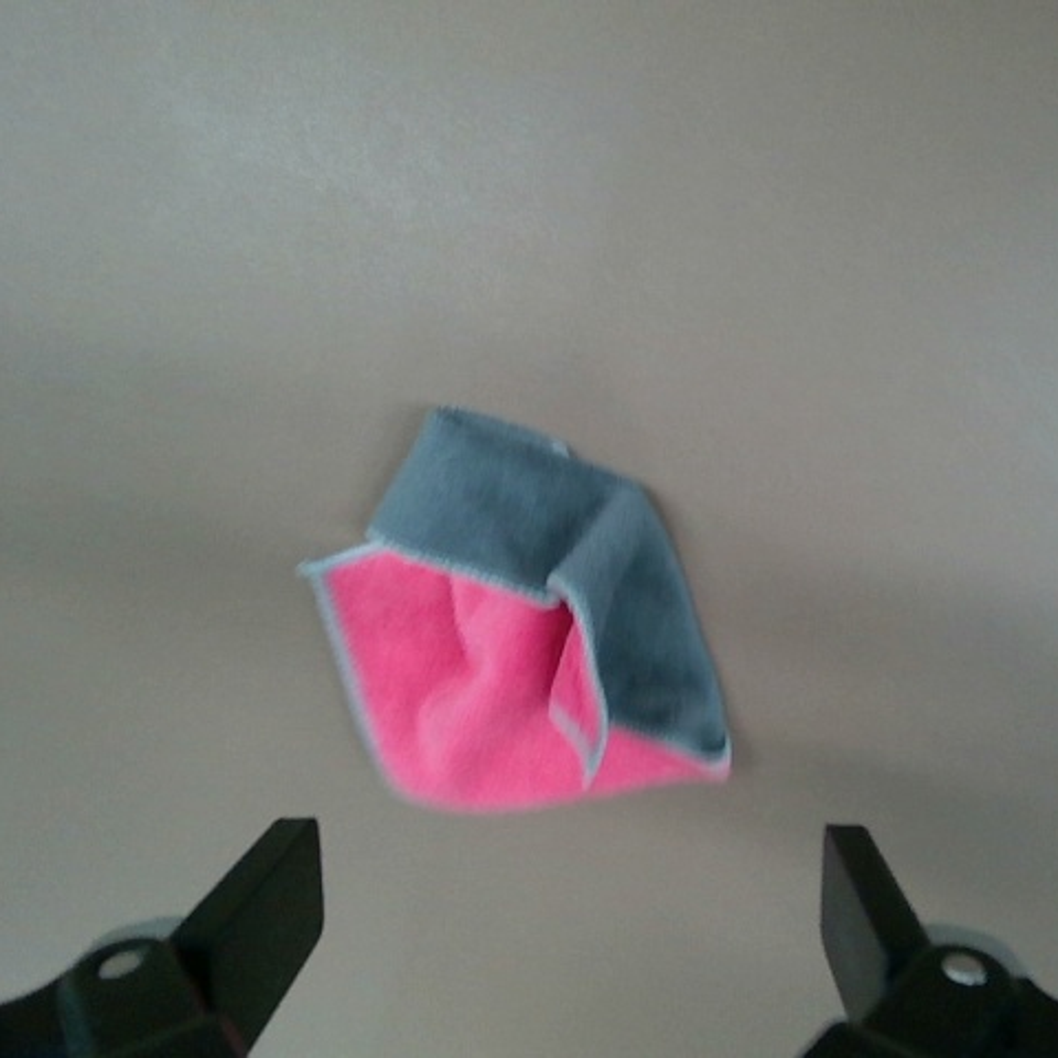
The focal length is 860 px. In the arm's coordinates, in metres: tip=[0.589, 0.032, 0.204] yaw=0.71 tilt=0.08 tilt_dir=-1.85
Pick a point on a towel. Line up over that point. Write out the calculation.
Towel: pixel (510, 618)
Going straight down, the gripper lands at: (633, 610)
Offset right in the image ≈ -0.051 m
Offset up in the image ≈ -0.004 m
Image right, in the arm's axes = (cos(yaw), sin(yaw)) = (cos(0.71), sin(0.71)) = (0.758, 0.652)
Image up, in the arm's axes = (-sin(yaw), cos(yaw)) = (-0.652, 0.758)
Move = offset right * image right + offset up * image up = -0.051 * (0.758, 0.652) + (-0.004) * (-0.652, 0.758) = (-0.036, -0.036) m
Goal = tip + move = (0.589, 0.032) + (-0.036, -0.036) = (0.553, -0.004) m
Distance to move = sqrt((-0.036)^2 + (-0.036)^2) = 0.051 m
Lined up before the move (within 0.02 m)? 0.051 >= 0.02, so no
